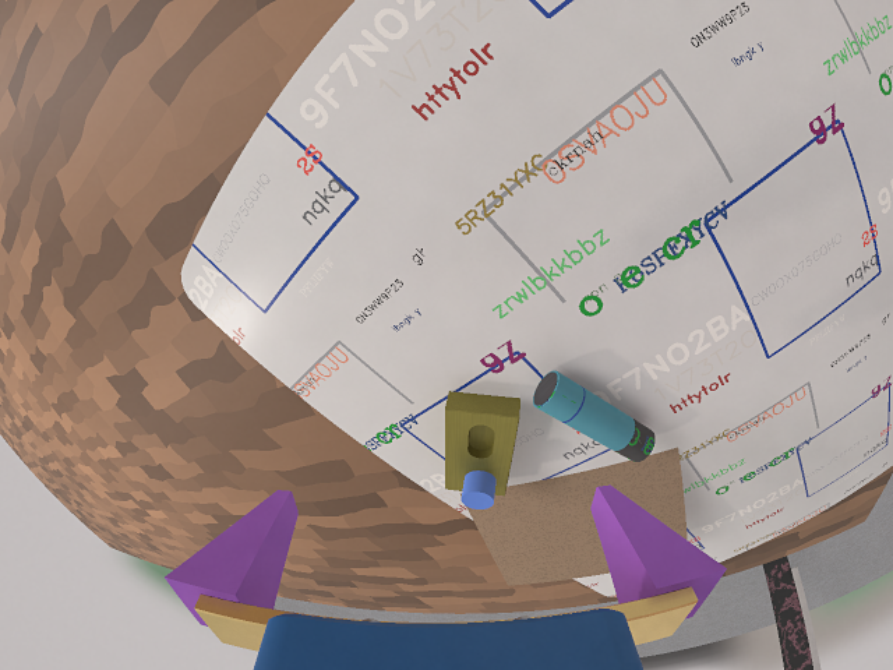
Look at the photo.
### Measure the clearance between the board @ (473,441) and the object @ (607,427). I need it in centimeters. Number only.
0.9

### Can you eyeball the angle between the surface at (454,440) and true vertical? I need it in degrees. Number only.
90

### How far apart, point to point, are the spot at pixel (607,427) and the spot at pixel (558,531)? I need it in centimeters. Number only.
10.6

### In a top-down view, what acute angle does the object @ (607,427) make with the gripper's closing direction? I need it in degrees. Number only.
31

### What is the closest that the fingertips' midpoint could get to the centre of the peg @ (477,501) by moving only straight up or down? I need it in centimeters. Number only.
5.9

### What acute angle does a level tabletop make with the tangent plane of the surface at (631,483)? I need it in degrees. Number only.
15

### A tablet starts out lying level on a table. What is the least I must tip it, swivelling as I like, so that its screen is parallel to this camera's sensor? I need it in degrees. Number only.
35

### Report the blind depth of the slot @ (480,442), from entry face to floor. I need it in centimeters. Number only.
0.5

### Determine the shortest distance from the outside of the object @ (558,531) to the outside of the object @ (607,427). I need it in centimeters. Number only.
1.8

